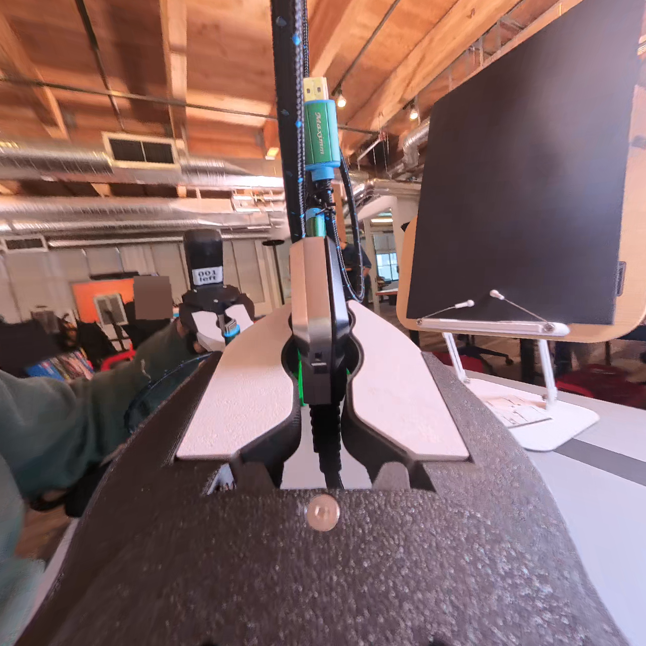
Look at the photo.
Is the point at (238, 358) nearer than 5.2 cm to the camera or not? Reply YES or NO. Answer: NO
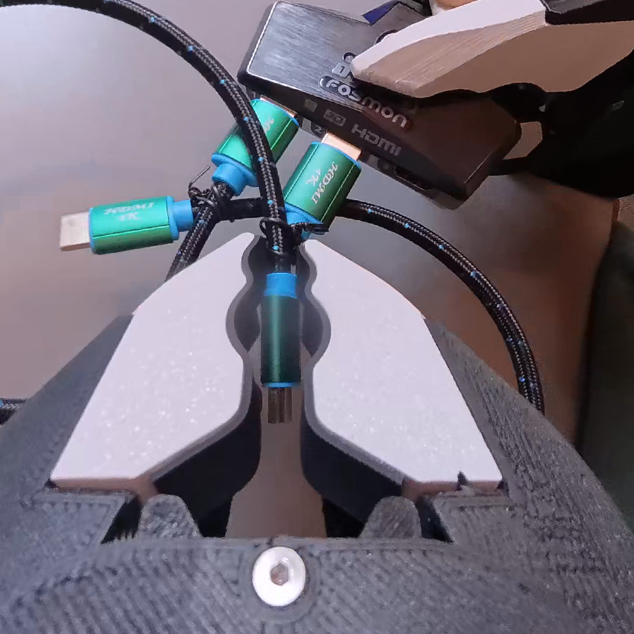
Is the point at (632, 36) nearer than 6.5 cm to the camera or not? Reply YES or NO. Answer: NO
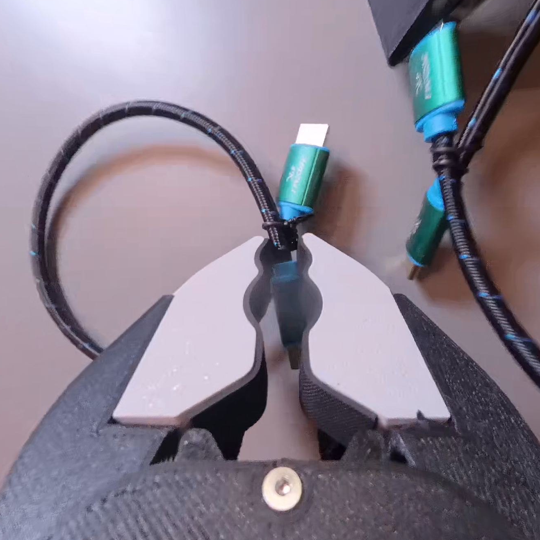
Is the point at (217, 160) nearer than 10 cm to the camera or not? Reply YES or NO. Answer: NO
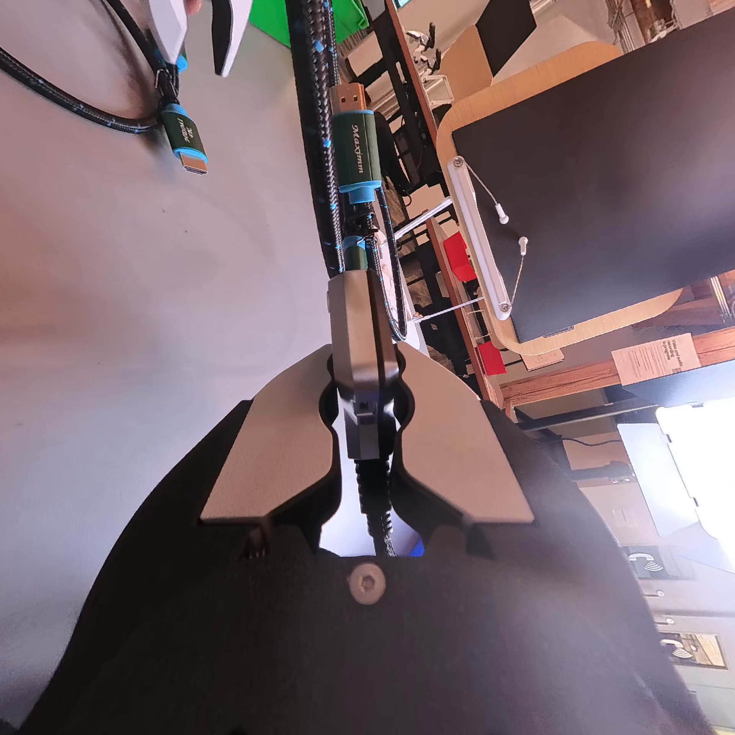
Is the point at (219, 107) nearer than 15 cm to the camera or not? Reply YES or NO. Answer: NO
